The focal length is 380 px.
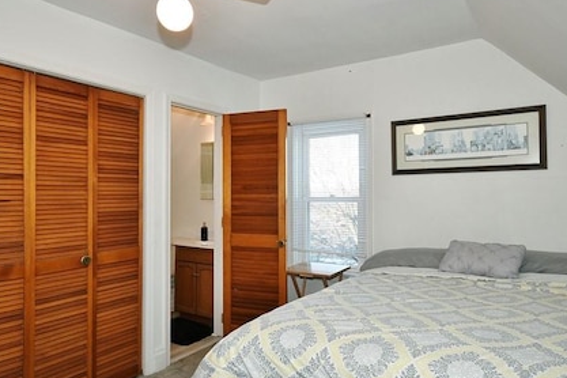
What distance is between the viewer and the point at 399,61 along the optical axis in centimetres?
329

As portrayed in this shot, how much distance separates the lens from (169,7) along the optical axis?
157cm

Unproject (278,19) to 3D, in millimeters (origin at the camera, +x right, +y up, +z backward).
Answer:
(-28, 1150, -2612)

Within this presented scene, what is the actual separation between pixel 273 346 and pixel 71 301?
1.63m

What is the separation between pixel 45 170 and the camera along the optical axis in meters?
2.44

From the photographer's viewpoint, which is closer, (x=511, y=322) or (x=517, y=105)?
(x=511, y=322)

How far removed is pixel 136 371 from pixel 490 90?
11.3 feet

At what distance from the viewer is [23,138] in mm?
2343

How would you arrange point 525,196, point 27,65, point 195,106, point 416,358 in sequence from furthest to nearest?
point 195,106 → point 525,196 → point 27,65 → point 416,358

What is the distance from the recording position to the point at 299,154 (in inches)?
152

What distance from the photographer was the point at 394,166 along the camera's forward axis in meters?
3.28

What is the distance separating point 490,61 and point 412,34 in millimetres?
656

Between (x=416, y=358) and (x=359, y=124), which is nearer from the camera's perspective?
(x=416, y=358)

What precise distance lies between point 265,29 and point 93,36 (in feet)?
3.79

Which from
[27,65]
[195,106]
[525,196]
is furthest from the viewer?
[195,106]

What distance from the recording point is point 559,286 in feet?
6.70

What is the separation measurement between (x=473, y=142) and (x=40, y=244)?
309 centimetres

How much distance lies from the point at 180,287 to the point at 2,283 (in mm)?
2036

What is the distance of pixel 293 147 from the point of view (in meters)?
3.89

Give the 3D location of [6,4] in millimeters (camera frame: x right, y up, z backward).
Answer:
(-1545, 1034, -2263)

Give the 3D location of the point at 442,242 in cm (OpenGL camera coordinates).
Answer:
(130, -44, -304)

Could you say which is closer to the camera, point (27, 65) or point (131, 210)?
point (27, 65)

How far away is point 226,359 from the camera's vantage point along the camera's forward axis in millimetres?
1677
